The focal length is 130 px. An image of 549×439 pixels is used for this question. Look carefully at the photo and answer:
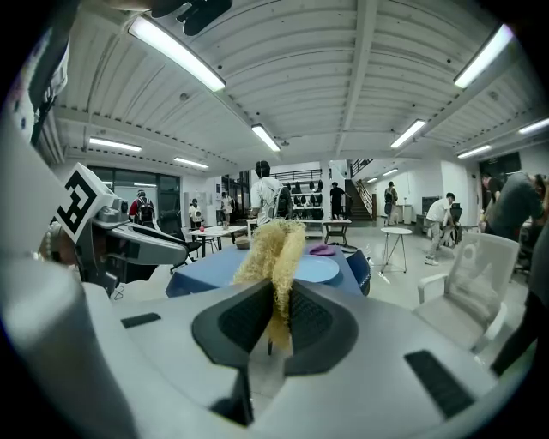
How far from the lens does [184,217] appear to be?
4.459m

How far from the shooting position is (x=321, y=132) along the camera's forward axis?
2488 mm

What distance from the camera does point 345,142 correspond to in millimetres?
3002

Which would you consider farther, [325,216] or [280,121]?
[325,216]

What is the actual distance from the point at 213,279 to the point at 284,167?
178.21 inches

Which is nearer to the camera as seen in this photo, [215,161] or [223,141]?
[223,141]

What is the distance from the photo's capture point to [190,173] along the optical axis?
4481 millimetres

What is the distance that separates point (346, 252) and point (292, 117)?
2961mm

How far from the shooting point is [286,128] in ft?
8.291

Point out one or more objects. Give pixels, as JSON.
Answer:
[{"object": "yellow sponge", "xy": [274, 248]}]

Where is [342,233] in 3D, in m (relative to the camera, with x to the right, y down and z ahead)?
(1.576, 0.443, 2.968)

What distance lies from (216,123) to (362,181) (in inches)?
206.61

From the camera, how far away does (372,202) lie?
4.394 m

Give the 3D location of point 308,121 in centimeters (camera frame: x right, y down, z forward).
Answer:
(61.1, -192.9, 226.5)

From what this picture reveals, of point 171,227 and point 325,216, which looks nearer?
point 171,227

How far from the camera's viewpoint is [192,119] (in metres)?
1.854

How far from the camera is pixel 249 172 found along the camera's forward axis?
4739mm

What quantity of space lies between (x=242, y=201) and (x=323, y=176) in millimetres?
2948
